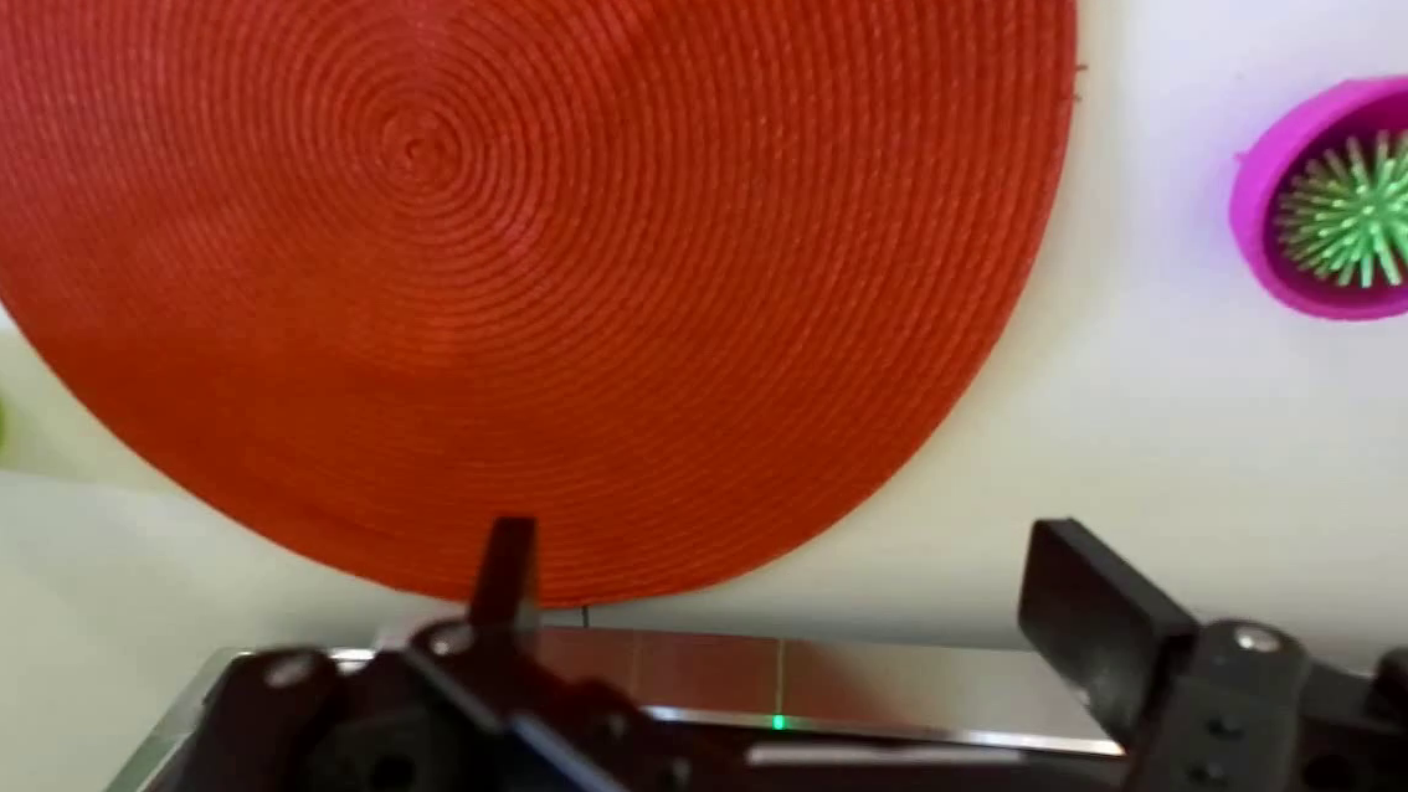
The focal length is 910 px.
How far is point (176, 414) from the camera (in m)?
0.36
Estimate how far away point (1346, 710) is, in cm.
11.1
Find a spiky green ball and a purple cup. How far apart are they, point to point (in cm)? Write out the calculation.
Spiky green ball: at (1358, 210), depth ≈ 23.2 cm
Purple cup: at (1257, 225), depth ≈ 23.0 cm
Gap across the image ≈ 2.8 cm
Depth gap = 23.2 - 23.0 = 0.2 cm
Distance = √(gap across the image² + depth gap²) = √(2.8² + 0.2²) = 2.8 cm
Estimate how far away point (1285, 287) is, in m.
0.24
